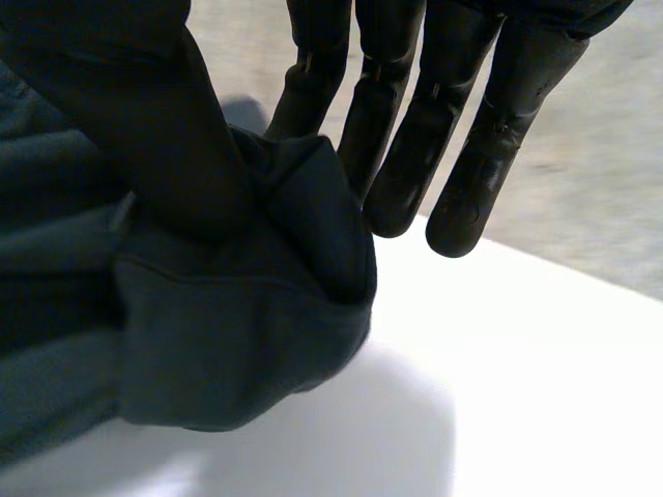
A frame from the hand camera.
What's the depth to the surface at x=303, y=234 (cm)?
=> ~8.5cm
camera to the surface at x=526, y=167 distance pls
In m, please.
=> ~0.500m
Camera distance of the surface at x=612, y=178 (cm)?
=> ~47.4cm
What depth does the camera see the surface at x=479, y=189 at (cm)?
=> ~11.3cm
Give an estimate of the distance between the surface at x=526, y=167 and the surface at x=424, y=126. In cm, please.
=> ~43.9cm
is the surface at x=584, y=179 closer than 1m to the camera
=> Yes
